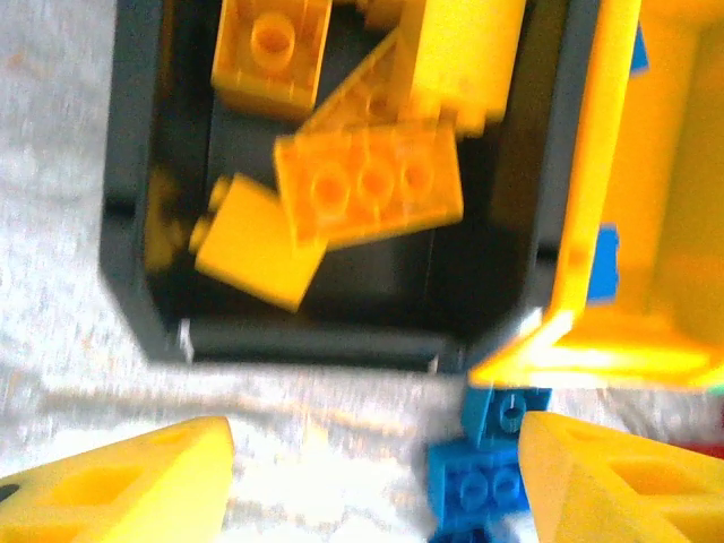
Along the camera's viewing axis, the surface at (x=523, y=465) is 0.091 m out.
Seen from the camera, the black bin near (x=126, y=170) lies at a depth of 0.102 m.
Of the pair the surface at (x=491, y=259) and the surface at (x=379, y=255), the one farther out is the surface at (x=379, y=255).
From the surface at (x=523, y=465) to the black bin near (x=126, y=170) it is 0.109 m.
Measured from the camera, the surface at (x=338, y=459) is 0.209 m away.
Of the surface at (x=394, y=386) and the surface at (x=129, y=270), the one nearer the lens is the surface at (x=129, y=270).
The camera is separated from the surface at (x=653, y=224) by 0.222 m.
